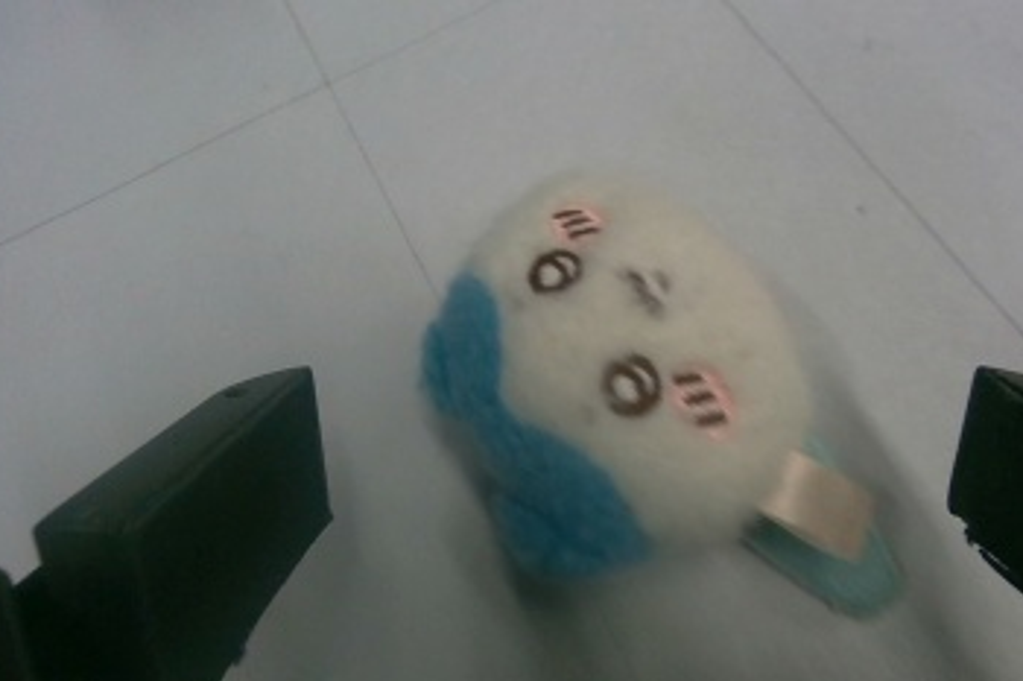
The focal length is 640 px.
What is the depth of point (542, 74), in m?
0.147
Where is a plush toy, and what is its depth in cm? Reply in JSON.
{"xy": [612, 360], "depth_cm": 8.6}
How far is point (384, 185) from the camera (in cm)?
14.0
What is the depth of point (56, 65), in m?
0.162
